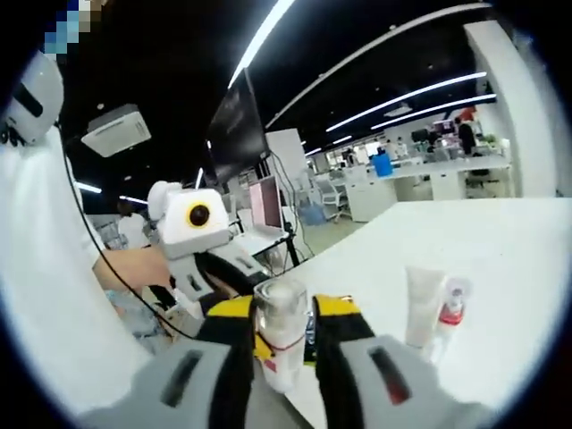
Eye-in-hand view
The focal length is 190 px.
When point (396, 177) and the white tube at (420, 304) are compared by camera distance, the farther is point (396, 177).
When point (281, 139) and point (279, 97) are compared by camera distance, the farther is point (281, 139).
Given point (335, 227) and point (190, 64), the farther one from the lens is point (335, 227).
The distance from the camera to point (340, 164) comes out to 17.1 ft.
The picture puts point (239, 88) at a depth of 1.8 ft.
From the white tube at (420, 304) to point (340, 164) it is 18.0 ft.
